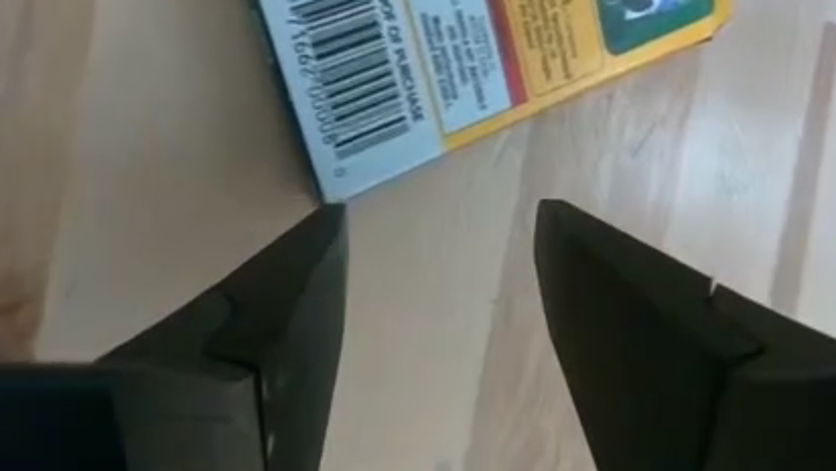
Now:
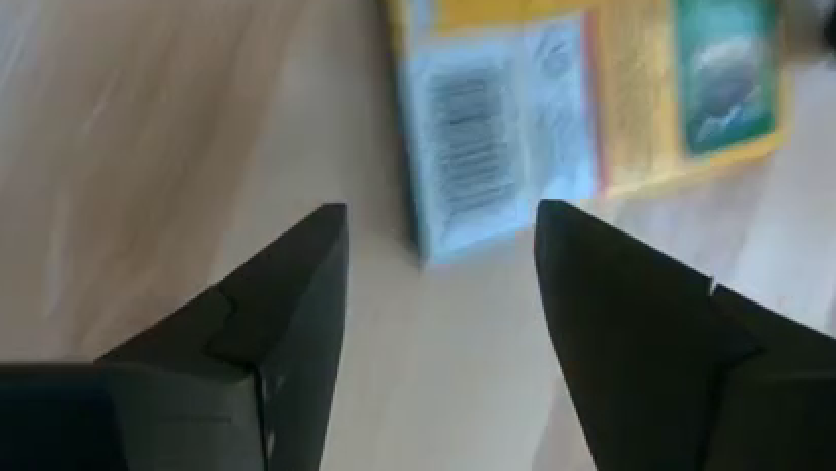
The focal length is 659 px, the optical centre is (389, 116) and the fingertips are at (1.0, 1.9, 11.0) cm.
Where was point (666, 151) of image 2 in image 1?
[586, 52]
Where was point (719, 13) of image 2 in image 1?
out of view
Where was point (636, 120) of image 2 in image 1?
[545, 23]
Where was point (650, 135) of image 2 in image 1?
[565, 37]
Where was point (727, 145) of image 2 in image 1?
[657, 36]
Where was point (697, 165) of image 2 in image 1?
[624, 63]
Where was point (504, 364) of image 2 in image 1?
[429, 299]
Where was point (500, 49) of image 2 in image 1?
out of view
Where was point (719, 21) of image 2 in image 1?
out of view
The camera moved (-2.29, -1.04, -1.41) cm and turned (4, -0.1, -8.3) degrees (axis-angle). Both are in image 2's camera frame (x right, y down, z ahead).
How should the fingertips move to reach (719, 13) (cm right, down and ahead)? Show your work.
Match in image 1: out of view, so can't triangulate
Estimated depth ≈ 14.8 cm
Right of the camera = (x - centre x) · depth / focal length = (719 - 389) · 14.8 / 659 = 7.4 cm
Down from the camera = (y - centre y) · depth / focal length = (13 - 116) · 14.8 / 659 = -2.3 cm
From the fingertips = (right, down, depth) - fingertips = (7.4, -2.3, 14.8) - (1.0, 1.9, 11.0) = (6.4, -4.2, 3.8) cm
Between the fingers? no
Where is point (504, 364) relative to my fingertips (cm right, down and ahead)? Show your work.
Match in image 1: (429, 299)
Lens distortion: small
Corrected for the turn = (429, 299) rotated by (-4, 0.1, 8.3) degrees = (400, 354)
Disparity in x = 400 - 504 = -104 px
Pixels from centre = 400 - 389 = 11 px
Depth = (focal length · move right - pixels from centre · move ahead) / disparity = (659 · (-2.29) - 11 · (-1.41)) / (-104) = (-1509.11 - (-15.51)) / (-104) = -1493.6 / (-104) = 14.4 cm
Right of the camera = (x - centre x) · depth / focal length = (504 - 389) · 14.4 / 659 = 2.5 cm
Down from the camera = (y - centre y) · depth / focal length = (364 - 116) · 14.4 / 659 = 5.4 cm
From the fingertips = (right, down, depth) - fingertips = (2.5, 5.4, 14.4) - (1.0, 1.9, 11.0) = (1.5, 3.5, 3.4) cm
Between the fingers? no
